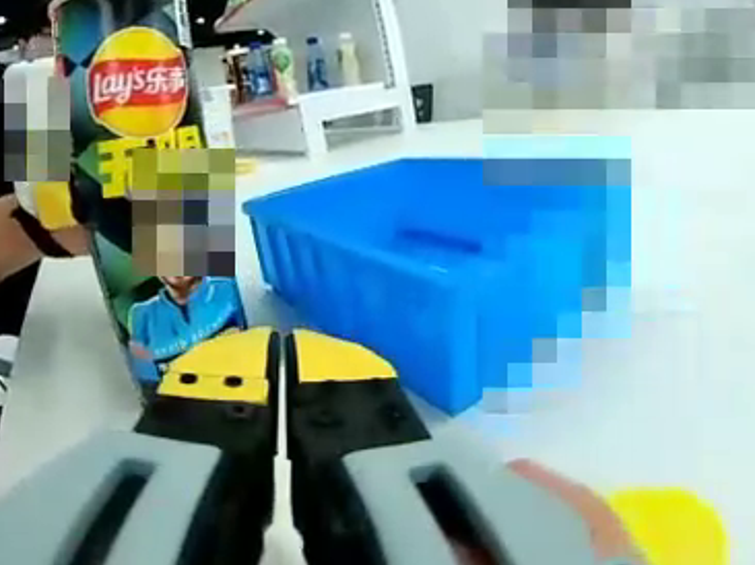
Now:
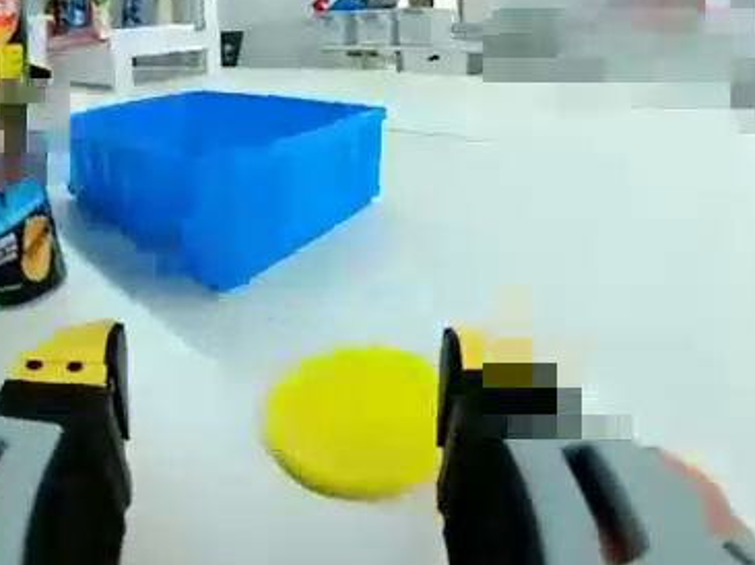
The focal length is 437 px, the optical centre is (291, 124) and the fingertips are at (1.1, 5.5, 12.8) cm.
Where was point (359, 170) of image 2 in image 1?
[601, 247]
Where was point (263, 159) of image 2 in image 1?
[501, 257]
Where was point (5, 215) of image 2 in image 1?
[187, 330]
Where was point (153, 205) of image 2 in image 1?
[373, 308]
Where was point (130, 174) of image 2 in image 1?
[340, 271]
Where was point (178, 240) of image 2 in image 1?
[402, 352]
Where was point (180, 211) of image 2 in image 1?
[407, 319]
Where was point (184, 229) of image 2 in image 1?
[411, 343]
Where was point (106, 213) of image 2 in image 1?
[313, 314]
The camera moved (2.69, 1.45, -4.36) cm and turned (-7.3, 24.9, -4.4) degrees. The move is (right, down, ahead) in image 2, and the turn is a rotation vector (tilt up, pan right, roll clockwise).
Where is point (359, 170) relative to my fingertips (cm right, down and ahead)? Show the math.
Match in image 1: (601, 247)
Lens distortion: too large to triangulate
Estimated depth ≈ 29.5 cm
Right of the camera = (x - centre x) × depth / focal length = (359 - 291) × 29.5 / 437 = 4.6 cm
Down from the camera = (y - centre y) × depth / focal length = (170 - 124) × 29.5 / 437 = 3.1 cm
From the fingertips = (right, down, depth) - fingertips = (4.6, 3.1, 29.5) - (1.1, 5.5, 12.8) = (3.5, -2.4, 16.7) cm
Between the fingers? no
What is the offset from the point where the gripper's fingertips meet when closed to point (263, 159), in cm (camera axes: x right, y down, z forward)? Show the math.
Match in image 1: (501, 257)
Lens distortion: too large to triangulate
Estimated depth ≈ 21.4 cm
Right of the camera = (x - centre x) × depth / focal length = (263 - 291) × 21.4 / 437 = -1.4 cm
Down from the camera = (y - centre y) × depth / focal length = (159 - 124) × 21.4 / 437 = 1.7 cm
From the fingertips = (right, down, depth) - fingertips = (-1.4, 1.7, 21.4) - (1.1, 5.5, 12.8) = (-2.5, -3.8, 8.6) cm
Between the fingers? no
